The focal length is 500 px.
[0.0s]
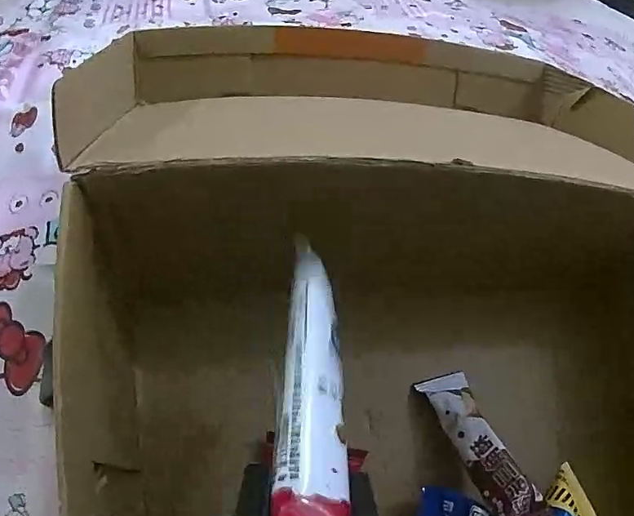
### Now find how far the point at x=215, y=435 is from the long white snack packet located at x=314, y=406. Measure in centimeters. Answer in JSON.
{"estimate_cm": 12.0}

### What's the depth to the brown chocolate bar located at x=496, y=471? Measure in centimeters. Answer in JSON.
{"estimate_cm": 18.5}

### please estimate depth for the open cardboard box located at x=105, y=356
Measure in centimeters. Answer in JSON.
{"estimate_cm": 15.8}

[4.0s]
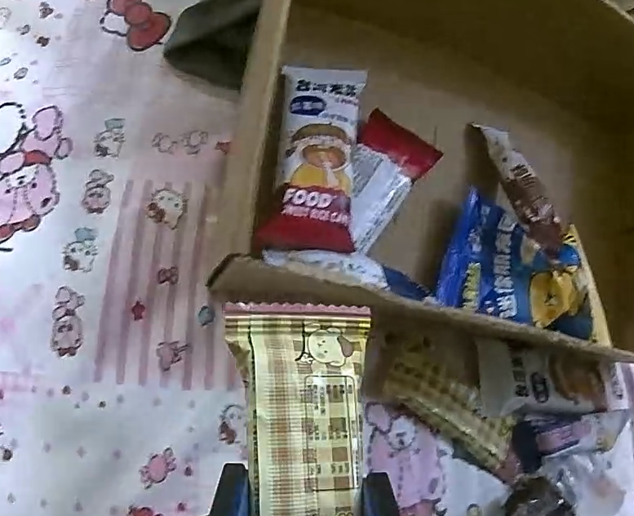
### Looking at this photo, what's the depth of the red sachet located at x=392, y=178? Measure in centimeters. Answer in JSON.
{"estimate_cm": 25.1}

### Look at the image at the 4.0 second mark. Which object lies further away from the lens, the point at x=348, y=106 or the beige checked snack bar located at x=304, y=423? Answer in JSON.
{"estimate": "point at x=348, y=106"}

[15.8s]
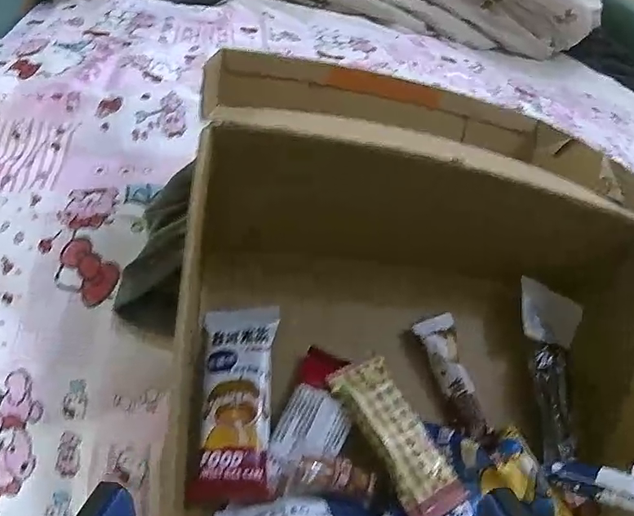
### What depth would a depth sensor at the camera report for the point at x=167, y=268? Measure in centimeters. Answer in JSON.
{"estimate_cm": 29.0}

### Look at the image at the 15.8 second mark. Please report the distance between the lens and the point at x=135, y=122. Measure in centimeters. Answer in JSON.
{"estimate_cm": 44.3}

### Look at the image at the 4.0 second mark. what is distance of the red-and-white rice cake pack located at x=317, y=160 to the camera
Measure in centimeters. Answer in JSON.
{"estimate_cm": 23.0}

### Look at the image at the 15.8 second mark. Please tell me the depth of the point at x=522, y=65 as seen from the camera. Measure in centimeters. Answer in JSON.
{"estimate_cm": 92.4}

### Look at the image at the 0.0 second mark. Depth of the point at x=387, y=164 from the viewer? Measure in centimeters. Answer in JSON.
{"estimate_cm": 15.7}

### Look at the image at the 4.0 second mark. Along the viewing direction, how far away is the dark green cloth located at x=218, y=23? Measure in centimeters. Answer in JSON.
{"estimate_cm": 25.7}

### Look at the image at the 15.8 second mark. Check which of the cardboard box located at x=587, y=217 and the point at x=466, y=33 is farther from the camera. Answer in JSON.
{"estimate": "point at x=466, y=33"}

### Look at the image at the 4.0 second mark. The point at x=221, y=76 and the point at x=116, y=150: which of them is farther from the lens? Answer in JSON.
{"estimate": "point at x=221, y=76"}

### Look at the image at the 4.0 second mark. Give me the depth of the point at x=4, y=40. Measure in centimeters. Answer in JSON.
{"estimate_cm": 24.6}

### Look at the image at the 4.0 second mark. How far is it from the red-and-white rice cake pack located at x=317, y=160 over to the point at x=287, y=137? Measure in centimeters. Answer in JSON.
{"estimate_cm": 1.8}

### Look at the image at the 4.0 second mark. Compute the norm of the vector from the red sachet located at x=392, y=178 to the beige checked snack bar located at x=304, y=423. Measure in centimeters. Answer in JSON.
{"estimate_cm": 16.7}

